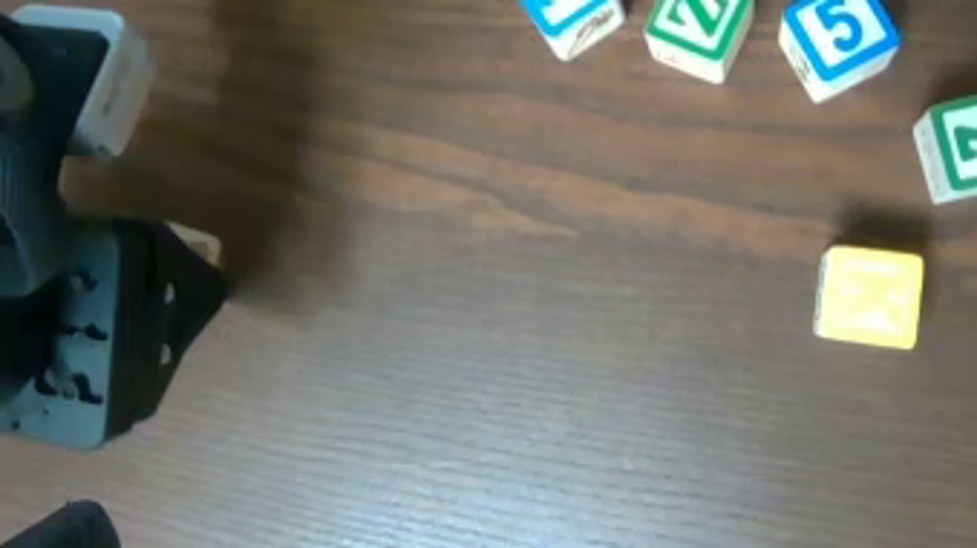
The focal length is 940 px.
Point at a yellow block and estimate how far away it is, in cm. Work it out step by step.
Pixel: (871, 281)
Opposite edges: (821, 291), (921, 303)
Apparent size = sqrt((921 - 821)**2 + (303 - 291)**2) = 101 px
Actual size ~ 3.2 cm
Depth = focal length * actual size / apparent size = 940 * 3.2 / 101 = 29.8 cm
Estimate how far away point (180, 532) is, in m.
0.369
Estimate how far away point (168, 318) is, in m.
0.312
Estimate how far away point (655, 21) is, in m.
0.329
